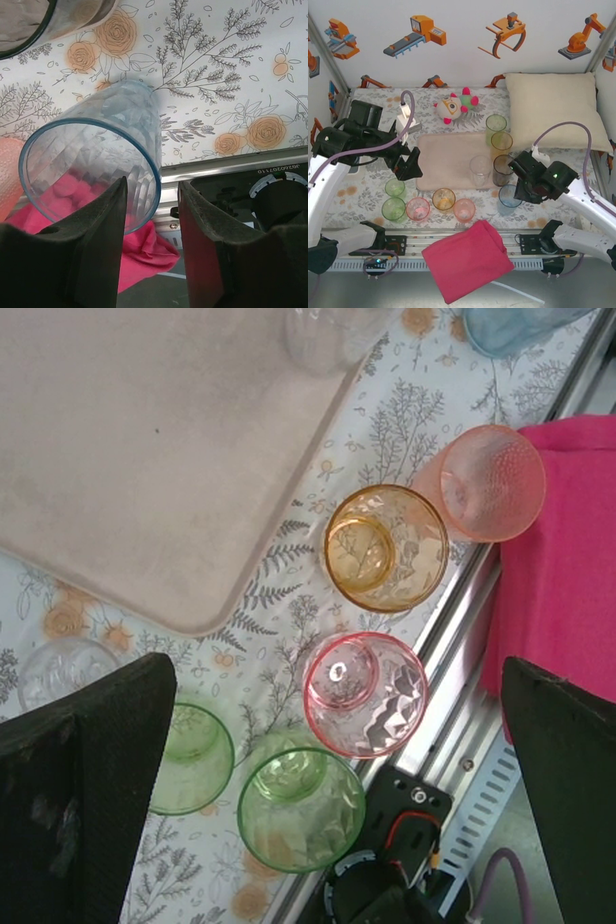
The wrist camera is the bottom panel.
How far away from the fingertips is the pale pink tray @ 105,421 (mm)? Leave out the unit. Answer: 328
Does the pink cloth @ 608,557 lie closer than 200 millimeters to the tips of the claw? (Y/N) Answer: N
